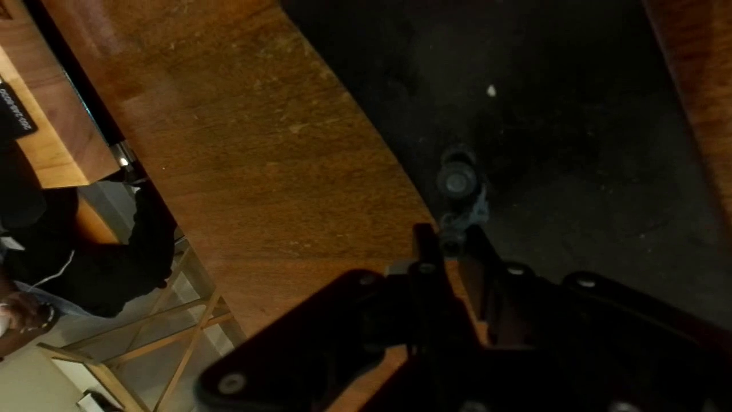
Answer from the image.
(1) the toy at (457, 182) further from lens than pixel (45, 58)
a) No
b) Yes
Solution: a
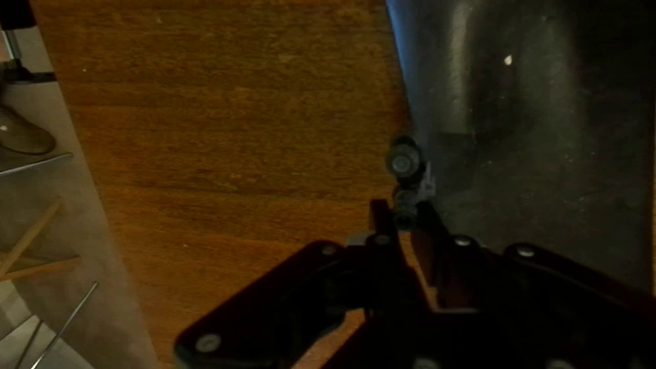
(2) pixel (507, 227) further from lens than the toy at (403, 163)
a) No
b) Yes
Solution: b
